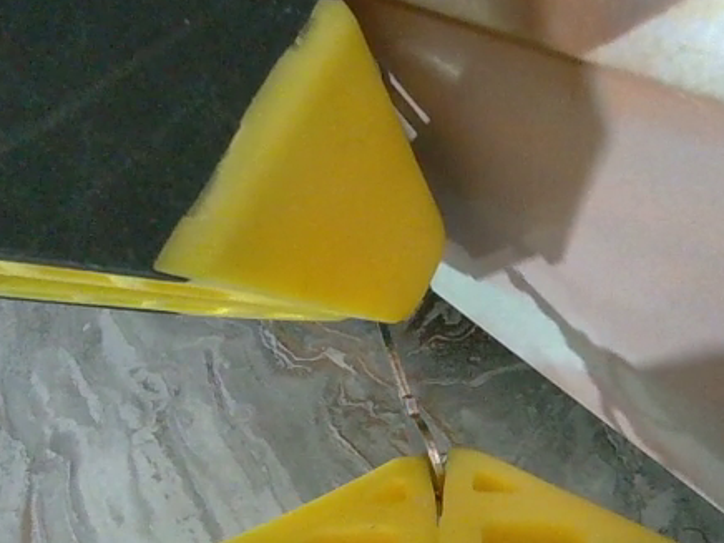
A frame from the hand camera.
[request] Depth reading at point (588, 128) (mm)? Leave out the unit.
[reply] 72
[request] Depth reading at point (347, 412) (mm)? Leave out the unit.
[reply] 164
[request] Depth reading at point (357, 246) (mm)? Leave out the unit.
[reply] 81
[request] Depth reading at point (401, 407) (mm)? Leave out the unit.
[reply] 160
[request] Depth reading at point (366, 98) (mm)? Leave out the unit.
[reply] 75
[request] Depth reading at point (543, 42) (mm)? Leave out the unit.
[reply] 67
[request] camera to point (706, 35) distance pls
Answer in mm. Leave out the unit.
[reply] 50
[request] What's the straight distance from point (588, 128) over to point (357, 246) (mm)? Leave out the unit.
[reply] 31
